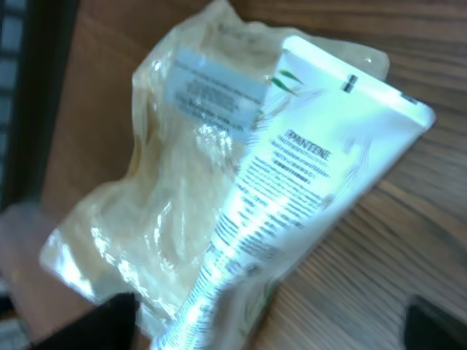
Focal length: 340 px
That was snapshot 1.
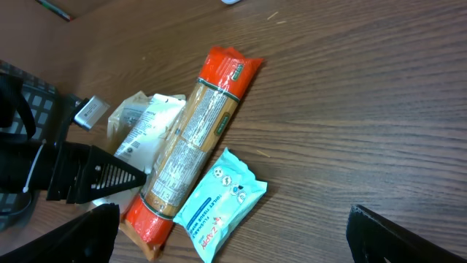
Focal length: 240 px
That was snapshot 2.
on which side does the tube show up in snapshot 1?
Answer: right
